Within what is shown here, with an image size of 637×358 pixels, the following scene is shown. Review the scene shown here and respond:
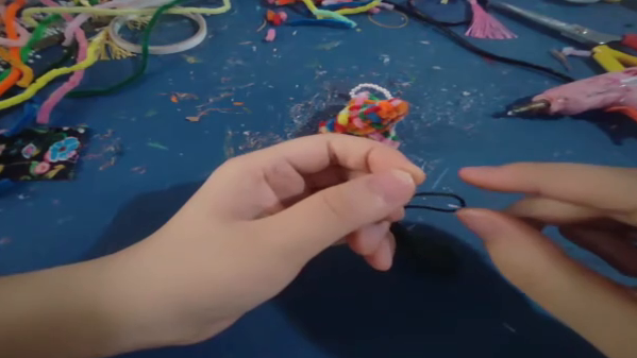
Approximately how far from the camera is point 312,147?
141 millimetres

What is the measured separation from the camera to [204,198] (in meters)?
0.134

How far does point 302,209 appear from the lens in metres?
0.120

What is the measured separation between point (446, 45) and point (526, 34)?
86 millimetres

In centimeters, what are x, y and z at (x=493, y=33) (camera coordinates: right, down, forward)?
(16.8, -18.8, 32.3)

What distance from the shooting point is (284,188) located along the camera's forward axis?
5.56 inches

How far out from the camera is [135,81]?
9.20 inches

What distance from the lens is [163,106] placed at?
0.229 m

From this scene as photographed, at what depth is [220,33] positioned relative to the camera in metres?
0.277

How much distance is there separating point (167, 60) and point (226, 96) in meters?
0.074

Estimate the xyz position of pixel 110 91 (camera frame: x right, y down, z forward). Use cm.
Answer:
(-15.6, -8.5, 22.1)

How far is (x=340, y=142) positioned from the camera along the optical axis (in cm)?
14.0

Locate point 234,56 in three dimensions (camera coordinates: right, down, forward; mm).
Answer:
(-73, -140, 264)

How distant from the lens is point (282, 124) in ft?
0.778
